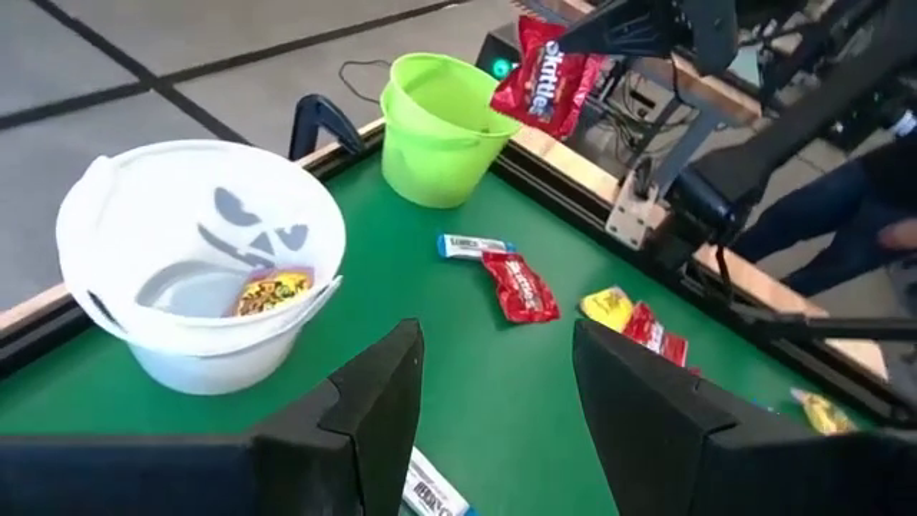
Suppose the image were accidentally flipped left-to-right. On which side of centre would the yellow packet at (606,306) then be, right or left? -> Left.
Going by the picture, should the white bucket at (195,201) be shifted left or right to make it less off-centre? -> Right.
